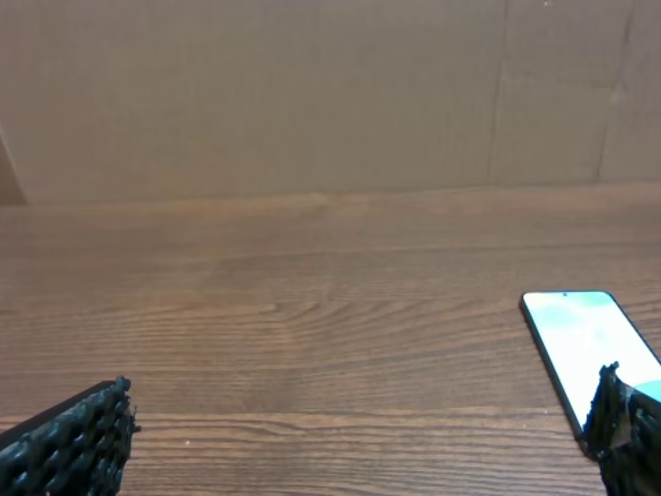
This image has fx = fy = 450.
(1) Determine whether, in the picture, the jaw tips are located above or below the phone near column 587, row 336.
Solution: below
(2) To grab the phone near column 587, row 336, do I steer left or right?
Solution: right
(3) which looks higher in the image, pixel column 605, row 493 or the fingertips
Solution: the fingertips
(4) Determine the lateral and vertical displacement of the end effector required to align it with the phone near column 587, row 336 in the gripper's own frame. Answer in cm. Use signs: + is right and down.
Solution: [18.0, 13.5]
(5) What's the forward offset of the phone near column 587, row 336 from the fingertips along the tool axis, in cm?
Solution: 20.2
